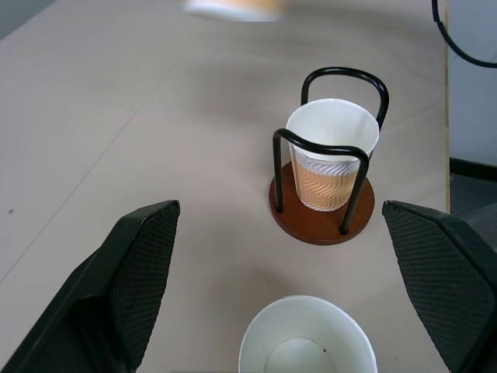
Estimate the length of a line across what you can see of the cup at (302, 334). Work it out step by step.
Physical size: about 6.7 cm
Edges: (245, 334), (364, 334)
Size in pixels = 364 - 245 = 119 px
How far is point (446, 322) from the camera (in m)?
0.072
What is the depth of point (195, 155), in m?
0.373
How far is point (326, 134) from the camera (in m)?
0.266
